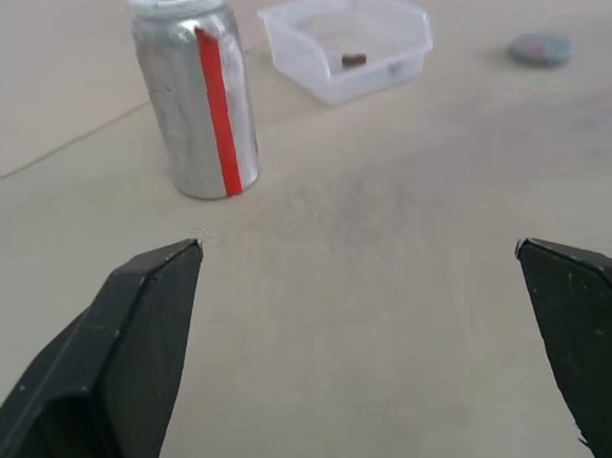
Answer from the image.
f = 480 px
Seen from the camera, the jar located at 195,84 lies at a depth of twenty-five centimetres.
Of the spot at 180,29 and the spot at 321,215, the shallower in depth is the spot at 180,29.
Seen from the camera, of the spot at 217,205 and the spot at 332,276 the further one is the spot at 217,205.
